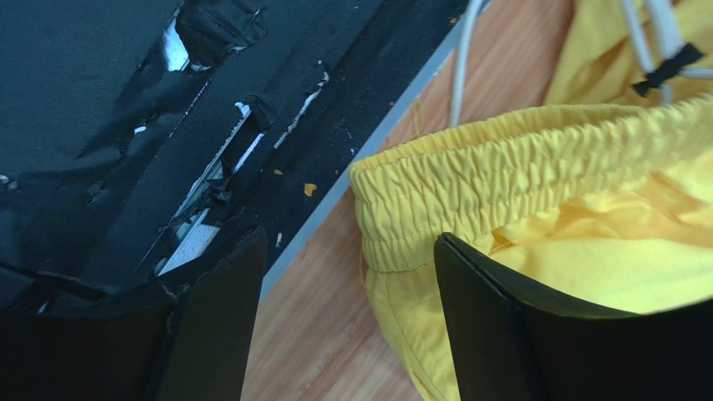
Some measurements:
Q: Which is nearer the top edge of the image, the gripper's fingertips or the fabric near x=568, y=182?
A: The fabric near x=568, y=182.
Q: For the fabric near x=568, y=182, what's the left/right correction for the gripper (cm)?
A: Right by 9.1 centimeters.
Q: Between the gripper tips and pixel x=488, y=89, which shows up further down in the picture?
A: The gripper tips.
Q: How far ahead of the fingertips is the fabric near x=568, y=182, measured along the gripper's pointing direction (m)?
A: Approx. 0.018 meters.
